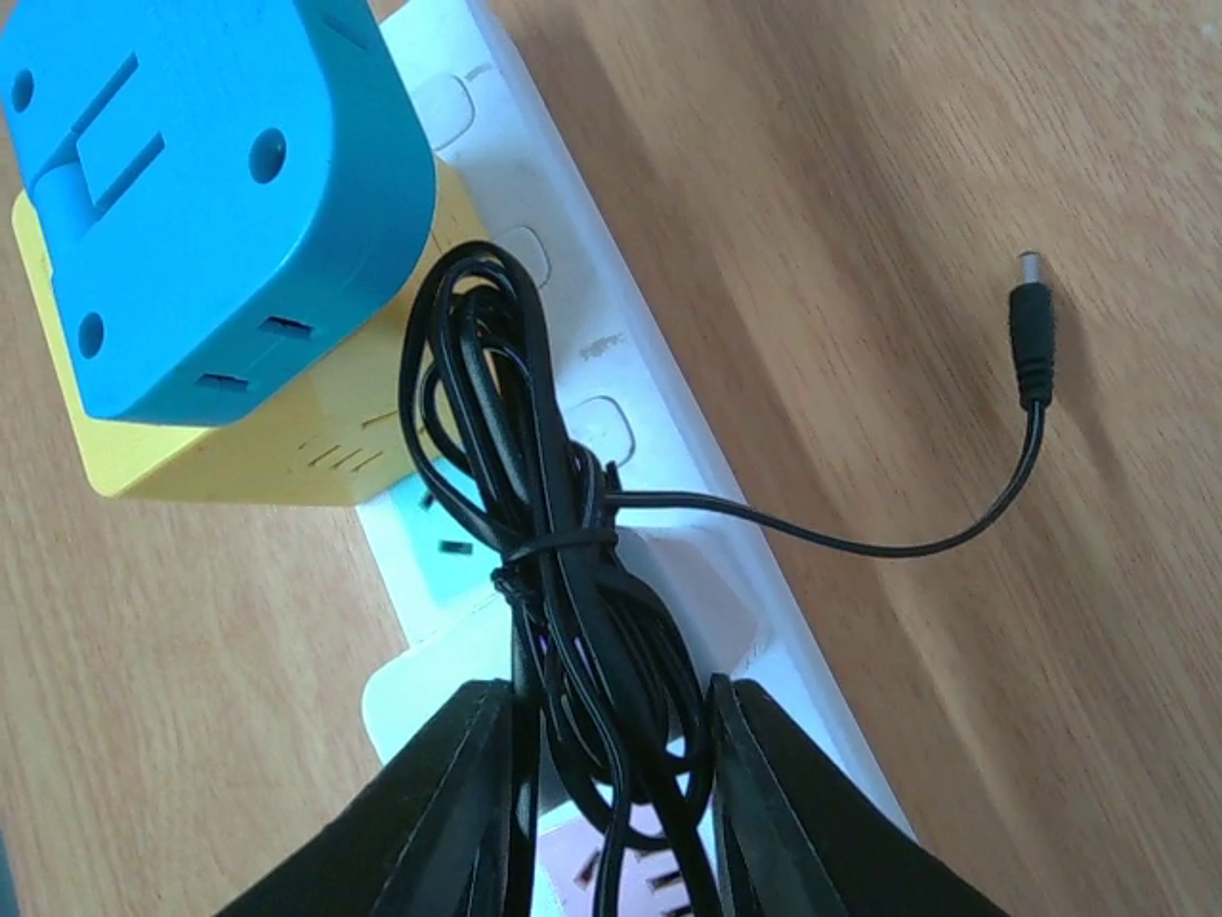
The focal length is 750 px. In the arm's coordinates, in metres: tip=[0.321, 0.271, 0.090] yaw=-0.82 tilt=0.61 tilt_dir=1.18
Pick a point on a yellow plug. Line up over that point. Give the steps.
Yellow plug: at (325, 440)
Where the gripper would land: (610, 719)
Error right in the image ~ -0.055 m
Error up in the image ~ 0.039 m
Image right, in the arm's axes = (cos(yaw), sin(yaw)) = (cos(-0.82), sin(-0.82)) = (0.682, -0.731)
Image up, in the arm's axes = (-sin(yaw), cos(yaw)) = (0.731, 0.682)
Move = error right * image right + error up * image up = -0.055 * (0.682, -0.731) + 0.039 * (0.731, 0.682) = (-0.009, 0.067) m
Goal = tip + move = (0.321, 0.271) + (-0.009, 0.067) = (0.312, 0.338) m
Length of the move = sqrt((-0.009)**2 + 0.067**2) = 0.068 m
Lined up before the move (within 0.02 m)? 0.068 >= 0.02, so no
